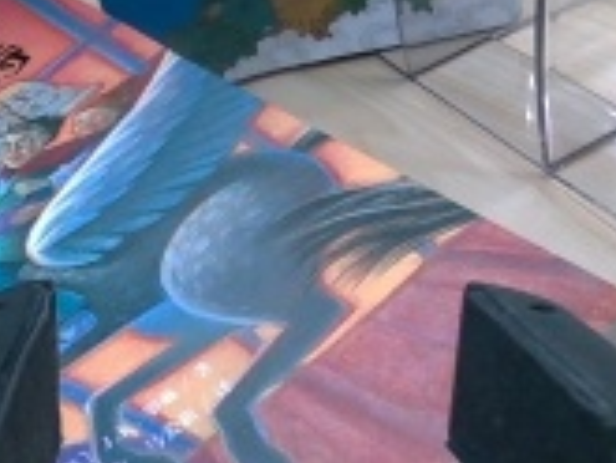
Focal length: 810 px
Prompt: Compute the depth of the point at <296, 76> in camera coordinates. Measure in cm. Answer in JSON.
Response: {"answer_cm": 36.5}

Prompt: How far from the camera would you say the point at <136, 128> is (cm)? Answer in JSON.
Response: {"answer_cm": 22.5}

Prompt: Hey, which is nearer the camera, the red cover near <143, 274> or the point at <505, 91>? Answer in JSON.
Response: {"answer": "red cover near <143, 274>"}

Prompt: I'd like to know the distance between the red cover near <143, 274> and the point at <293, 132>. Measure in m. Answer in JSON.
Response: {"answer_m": 0.055}

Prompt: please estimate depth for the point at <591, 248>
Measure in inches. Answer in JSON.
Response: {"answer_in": 10.6}

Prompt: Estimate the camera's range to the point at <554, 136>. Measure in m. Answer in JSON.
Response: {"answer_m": 0.310}

